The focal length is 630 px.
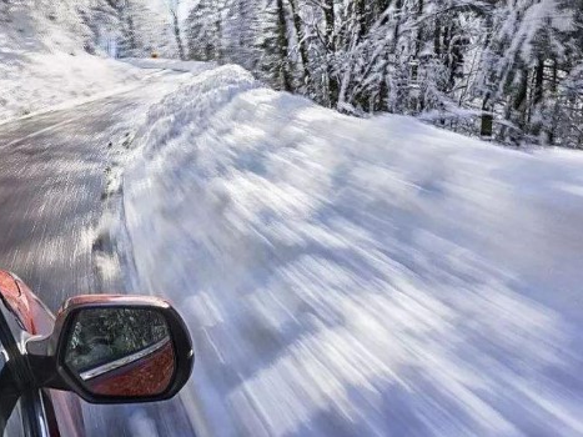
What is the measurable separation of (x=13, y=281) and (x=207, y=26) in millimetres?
68219

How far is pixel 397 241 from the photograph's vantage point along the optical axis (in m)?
3.29

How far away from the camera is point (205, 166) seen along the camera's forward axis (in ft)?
21.1

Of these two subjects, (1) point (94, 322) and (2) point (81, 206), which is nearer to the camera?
(1) point (94, 322)

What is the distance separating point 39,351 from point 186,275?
8.47 feet

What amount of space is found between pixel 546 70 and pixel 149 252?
17.5 ft

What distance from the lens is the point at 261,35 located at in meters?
19.4

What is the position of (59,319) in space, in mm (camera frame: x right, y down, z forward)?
(-542, 234, 1458)

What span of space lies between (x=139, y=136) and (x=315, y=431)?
9.26 metres

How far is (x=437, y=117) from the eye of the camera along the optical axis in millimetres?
8309

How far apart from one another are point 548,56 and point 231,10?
112 feet

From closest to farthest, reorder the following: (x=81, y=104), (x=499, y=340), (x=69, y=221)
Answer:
(x=499, y=340) → (x=69, y=221) → (x=81, y=104)

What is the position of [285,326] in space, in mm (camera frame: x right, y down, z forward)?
(-30, 515, 3022)

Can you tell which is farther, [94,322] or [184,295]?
[184,295]

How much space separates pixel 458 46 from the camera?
9267 millimetres

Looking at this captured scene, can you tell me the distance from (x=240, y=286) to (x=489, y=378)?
5.89 feet

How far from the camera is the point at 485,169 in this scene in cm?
340

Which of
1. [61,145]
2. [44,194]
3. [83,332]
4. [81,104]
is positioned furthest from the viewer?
[81,104]

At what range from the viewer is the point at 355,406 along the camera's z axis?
7.48 feet

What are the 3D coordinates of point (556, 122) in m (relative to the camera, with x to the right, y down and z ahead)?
(3.52, -1.27, 8.56)

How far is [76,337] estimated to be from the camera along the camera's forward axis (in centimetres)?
161

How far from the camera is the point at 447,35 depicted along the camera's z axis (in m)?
9.47

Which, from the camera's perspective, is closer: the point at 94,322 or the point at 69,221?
the point at 94,322
